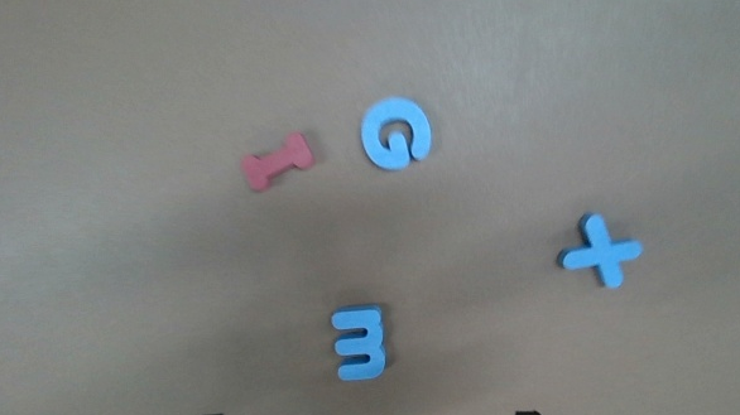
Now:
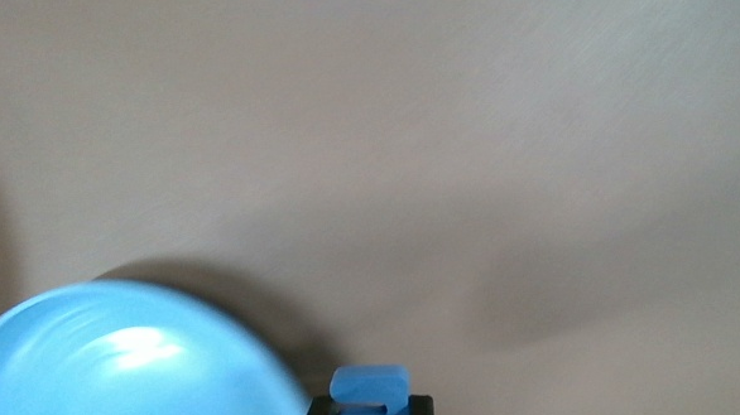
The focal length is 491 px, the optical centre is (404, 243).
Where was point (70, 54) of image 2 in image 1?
out of view
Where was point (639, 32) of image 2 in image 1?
[116, 174]
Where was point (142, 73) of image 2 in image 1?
out of view
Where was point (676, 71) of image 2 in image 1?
[149, 209]
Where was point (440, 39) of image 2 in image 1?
out of view
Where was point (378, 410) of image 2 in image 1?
moved
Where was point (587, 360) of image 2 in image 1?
out of view
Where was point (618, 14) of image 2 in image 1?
[96, 157]
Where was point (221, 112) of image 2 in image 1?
out of view
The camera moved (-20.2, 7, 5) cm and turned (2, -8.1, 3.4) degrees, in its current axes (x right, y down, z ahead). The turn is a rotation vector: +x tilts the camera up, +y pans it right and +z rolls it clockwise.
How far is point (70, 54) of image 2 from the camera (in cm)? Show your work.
In image 1: out of view, so can't triangulate
Depth by eye ≈ 23.1 cm
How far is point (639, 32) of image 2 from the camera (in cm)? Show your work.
In image 1: (116, 174)
Lens distortion: small
With the camera's turn undone = (116, 174) rotated by (-2, 8.1, -3.4) degrees = (201, 209)
Shift in x = 201 − 639 = -438 px
Pixels from centre = 201 − 404 = -203 px
Depth = (focal length × move right − pixels from centre × move ahead) ÷ shift = (491 × (-20.2) − (-203) × 5) ÷ (-438) = (-9918.2 − (-1015)) ÷ (-438) = -8903.2 ÷ (-438) = 20.3 cm
